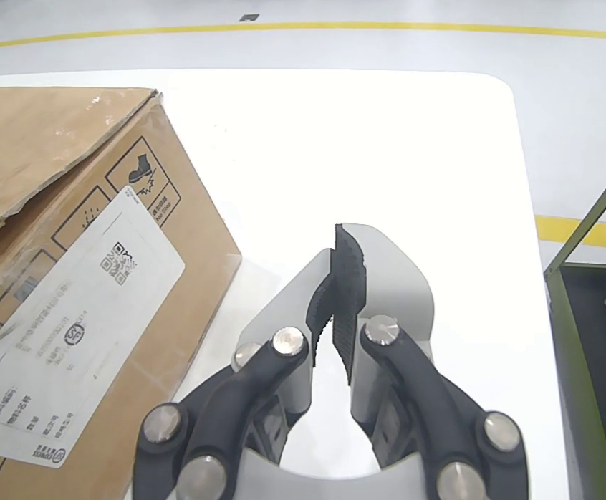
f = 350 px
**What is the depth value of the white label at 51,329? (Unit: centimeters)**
Approx. 16.4 cm.

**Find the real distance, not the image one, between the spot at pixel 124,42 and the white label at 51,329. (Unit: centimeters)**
Approx. 274.8 cm.

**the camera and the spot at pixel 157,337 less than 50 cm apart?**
Yep.

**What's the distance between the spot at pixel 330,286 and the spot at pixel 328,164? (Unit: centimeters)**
Approx. 29.0 cm.

